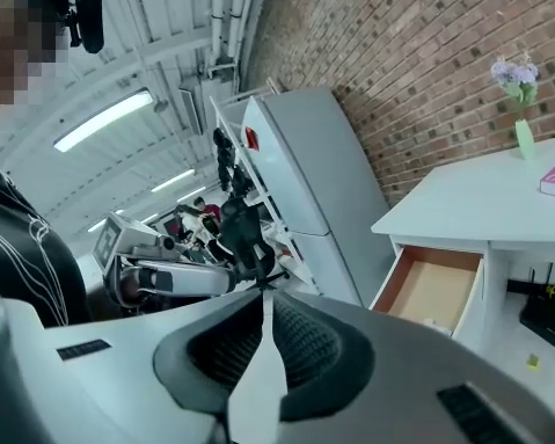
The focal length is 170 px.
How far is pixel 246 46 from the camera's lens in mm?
1472

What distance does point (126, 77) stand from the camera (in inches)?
48.21

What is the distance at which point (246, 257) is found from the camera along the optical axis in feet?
5.813

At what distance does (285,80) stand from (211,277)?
1899 millimetres

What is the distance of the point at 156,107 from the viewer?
1.563 metres

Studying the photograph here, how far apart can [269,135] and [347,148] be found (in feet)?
1.689

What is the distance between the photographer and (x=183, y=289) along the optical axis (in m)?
0.163

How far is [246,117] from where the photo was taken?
1.016m

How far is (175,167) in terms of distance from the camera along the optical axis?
3.896 meters

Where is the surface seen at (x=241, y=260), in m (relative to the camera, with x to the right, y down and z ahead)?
(-0.358, 0.390, 1.732)

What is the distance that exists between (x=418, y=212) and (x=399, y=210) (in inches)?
3.67

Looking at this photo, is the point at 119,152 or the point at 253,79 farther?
the point at 119,152

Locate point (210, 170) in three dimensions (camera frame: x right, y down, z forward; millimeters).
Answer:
(-1700, -1275, 4093)

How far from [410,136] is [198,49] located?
2509mm

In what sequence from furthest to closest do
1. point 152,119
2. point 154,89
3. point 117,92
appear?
point 152,119, point 154,89, point 117,92

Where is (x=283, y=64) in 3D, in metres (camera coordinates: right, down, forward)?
(0.078, -1.478, 1.270)

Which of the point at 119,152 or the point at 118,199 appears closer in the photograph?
the point at 119,152

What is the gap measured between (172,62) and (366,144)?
2442 millimetres

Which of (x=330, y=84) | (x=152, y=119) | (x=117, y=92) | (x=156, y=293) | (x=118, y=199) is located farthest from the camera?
(x=118, y=199)

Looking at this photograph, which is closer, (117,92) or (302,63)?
(302,63)

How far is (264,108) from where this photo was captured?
856 millimetres

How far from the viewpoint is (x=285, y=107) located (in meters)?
0.895

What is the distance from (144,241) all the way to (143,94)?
2180 mm
